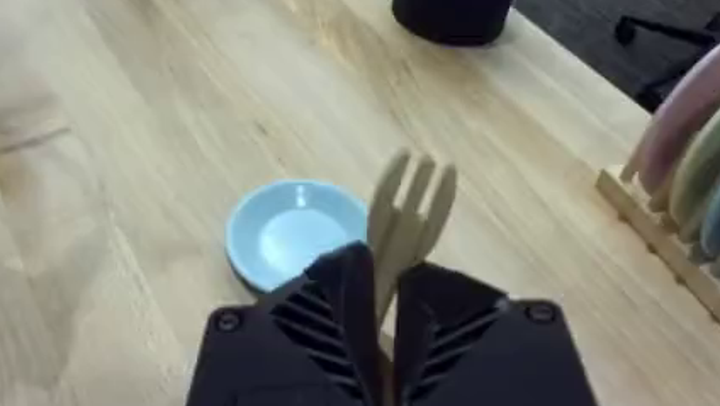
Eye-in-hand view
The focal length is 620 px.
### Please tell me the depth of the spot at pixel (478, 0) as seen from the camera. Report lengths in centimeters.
around 44.8 cm

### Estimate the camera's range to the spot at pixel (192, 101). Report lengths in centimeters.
around 40.0 cm

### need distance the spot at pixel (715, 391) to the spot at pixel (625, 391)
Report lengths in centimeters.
around 4.8 cm

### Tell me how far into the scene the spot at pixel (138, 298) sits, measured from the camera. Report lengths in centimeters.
around 30.1 cm

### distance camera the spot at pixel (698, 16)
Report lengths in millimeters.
around 2327 mm

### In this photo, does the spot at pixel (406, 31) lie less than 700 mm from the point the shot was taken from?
yes

